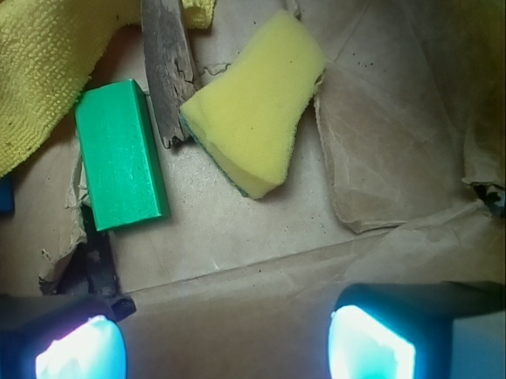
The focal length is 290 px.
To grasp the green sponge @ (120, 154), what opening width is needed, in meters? That'd be about 0.031 m.
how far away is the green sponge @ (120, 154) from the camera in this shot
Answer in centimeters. Close to 11.8 cm.
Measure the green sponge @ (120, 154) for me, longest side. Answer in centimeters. 6.0 cm or so.
